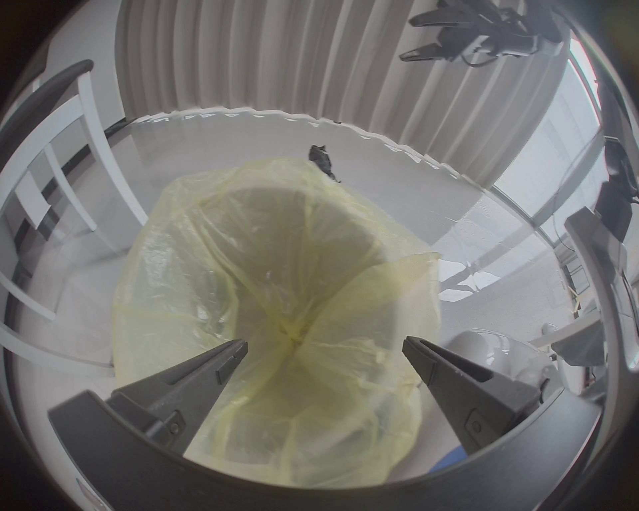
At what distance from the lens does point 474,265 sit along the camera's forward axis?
0.546m

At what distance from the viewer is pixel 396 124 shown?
0.935m

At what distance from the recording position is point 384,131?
40.07 inches

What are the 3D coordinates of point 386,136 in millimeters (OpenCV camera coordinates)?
(479, -857, 1038)

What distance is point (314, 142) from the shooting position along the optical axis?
796 millimetres

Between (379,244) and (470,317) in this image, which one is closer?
(379,244)

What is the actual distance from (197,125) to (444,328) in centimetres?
157.2

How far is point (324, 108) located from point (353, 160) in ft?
1.937

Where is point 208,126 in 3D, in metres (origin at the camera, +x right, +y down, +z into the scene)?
(-0.670, -0.784, 0.774)

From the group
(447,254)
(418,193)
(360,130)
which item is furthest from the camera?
(360,130)

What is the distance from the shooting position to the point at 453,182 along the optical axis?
0.946m

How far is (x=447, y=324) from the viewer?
0.394 metres

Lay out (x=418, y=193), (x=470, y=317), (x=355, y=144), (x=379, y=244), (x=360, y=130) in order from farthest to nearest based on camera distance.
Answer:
(x=360, y=130)
(x=355, y=144)
(x=418, y=193)
(x=470, y=317)
(x=379, y=244)

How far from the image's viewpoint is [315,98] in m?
0.870

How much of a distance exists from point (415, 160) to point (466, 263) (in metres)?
0.818

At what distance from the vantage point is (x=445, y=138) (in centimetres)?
90.0

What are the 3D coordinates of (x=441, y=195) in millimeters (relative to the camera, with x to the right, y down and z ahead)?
(663, -332, 786)

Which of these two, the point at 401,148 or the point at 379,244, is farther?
the point at 401,148

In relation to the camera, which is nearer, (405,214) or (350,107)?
(405,214)

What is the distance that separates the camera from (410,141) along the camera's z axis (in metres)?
1.015

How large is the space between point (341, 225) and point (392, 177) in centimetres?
75.0

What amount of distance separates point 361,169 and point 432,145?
80.3 cm

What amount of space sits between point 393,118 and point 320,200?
1.257 m
